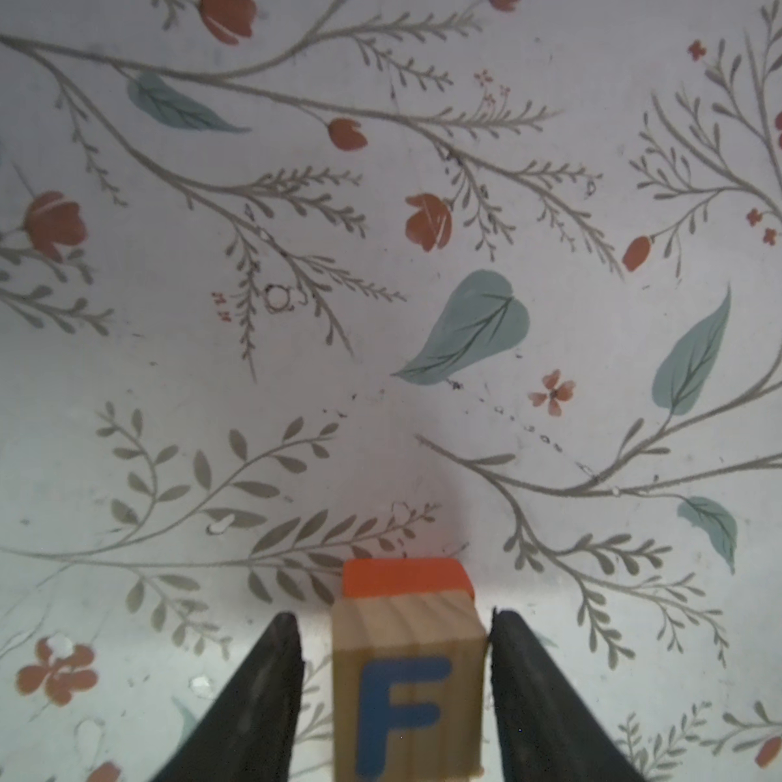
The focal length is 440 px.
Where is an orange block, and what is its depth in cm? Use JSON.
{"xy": [403, 578], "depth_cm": 10.1}
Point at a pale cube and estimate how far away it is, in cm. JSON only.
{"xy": [406, 698], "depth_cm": 8.2}
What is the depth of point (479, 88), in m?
0.097
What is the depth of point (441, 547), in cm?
11.2
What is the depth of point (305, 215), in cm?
9.6
